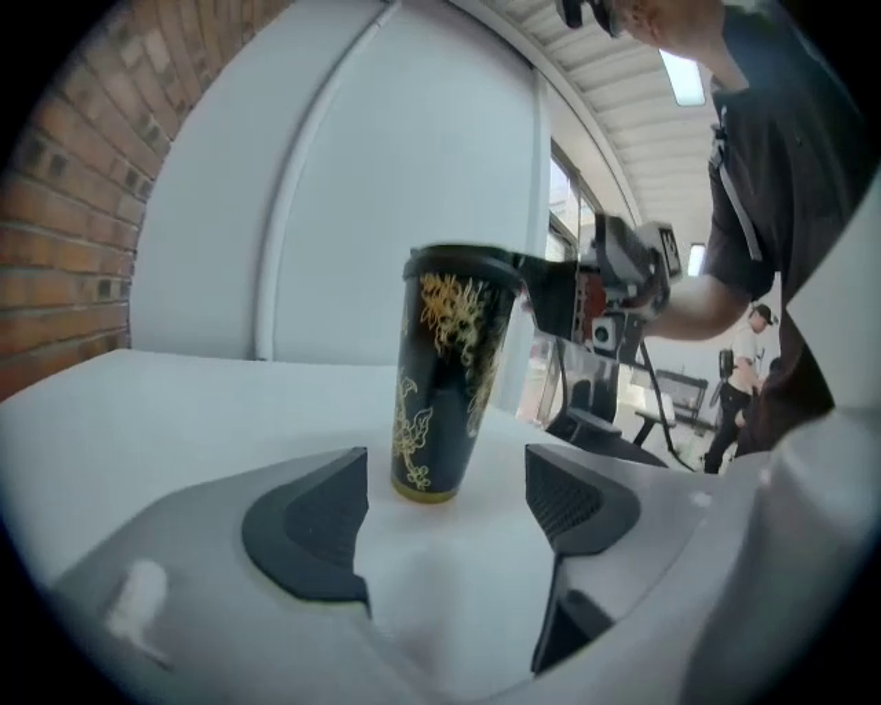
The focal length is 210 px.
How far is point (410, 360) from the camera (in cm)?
13.2
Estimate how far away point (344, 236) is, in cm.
46.2
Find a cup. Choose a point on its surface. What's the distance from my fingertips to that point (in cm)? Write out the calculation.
Where the fingertips would meet: at (456, 444), depth: about 11.0 cm
Cup: at (463, 289), depth: about 11.4 cm
Forward = object depth - fingertip depth = 11.4 - 11.0 = 0.4 cm
Right of the fingertips: about 0.4 cm
Down from the fingertips: about -8.7 cm
Distance = sqrt(forward^2 + right^2 + down^2) = sqrt(0.4^2 + 0.4^2 + (-8.7)^2) = 8.7 cm
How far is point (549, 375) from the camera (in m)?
1.859
